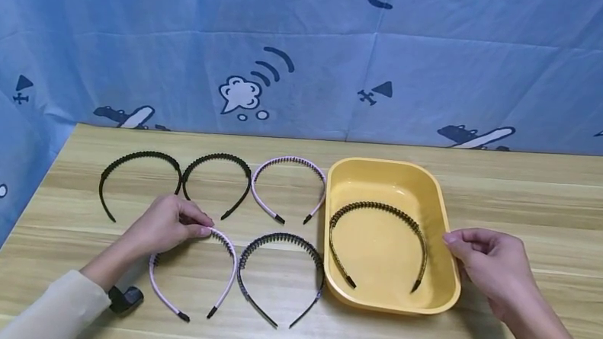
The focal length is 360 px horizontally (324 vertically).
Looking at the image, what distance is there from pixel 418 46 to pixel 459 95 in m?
0.126

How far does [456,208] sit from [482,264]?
0.190 metres

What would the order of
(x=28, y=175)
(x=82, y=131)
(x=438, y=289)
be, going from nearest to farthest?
(x=438, y=289)
(x=28, y=175)
(x=82, y=131)

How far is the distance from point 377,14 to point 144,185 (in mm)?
468

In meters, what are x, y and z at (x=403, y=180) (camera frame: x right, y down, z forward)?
(0.156, 0.018, 0.598)

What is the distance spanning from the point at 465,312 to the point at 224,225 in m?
0.352

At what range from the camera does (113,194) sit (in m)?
0.588

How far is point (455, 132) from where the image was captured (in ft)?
2.202

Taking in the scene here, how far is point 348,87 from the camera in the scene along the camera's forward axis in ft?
1.958

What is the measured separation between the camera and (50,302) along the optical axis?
36.2 cm

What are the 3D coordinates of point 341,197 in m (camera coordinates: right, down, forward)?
(0.062, 0.049, 0.601)

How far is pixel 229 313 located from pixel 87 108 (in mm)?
478

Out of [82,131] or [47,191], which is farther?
[82,131]

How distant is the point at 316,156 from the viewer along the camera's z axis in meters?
0.667

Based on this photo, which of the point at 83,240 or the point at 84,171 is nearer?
the point at 83,240

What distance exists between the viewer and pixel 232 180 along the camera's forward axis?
623 millimetres

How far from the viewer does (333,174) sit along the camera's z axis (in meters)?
0.588

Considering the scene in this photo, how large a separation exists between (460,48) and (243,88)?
325mm

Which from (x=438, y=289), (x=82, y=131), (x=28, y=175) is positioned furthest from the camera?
(x=82, y=131)

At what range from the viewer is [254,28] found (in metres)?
0.511

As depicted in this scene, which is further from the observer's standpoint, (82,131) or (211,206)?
(82,131)

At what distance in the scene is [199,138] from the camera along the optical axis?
0.681 meters

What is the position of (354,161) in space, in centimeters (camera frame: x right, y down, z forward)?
(8.1, -1.4, 58.7)
